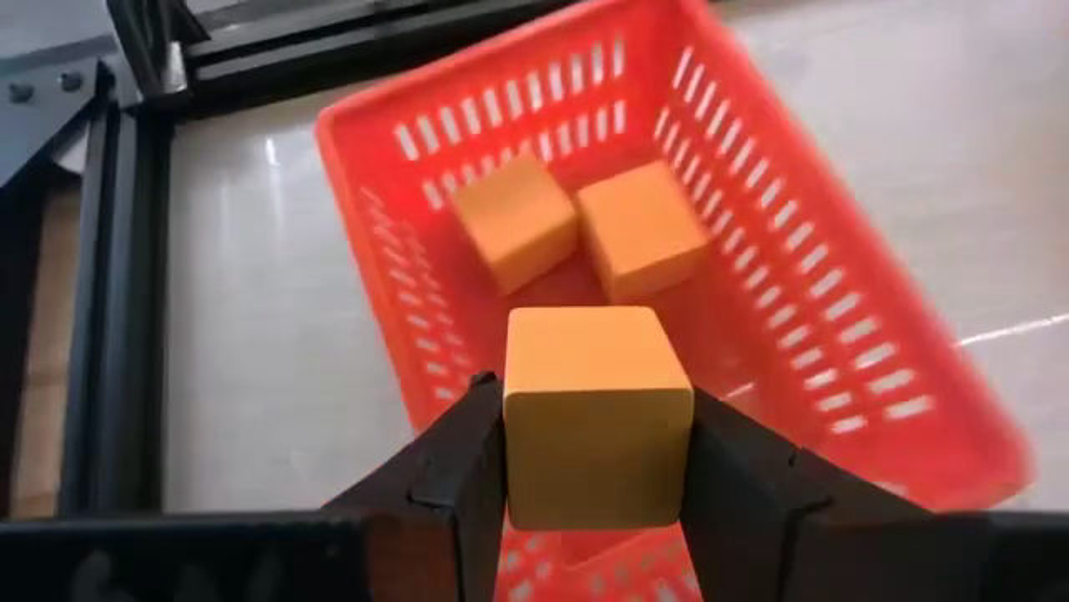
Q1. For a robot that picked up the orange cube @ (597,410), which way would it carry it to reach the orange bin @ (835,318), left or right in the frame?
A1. right

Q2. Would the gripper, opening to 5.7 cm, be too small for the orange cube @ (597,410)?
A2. nope

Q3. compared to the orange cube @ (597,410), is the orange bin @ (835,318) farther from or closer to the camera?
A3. farther

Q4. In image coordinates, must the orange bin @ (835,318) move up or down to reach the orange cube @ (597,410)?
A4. down

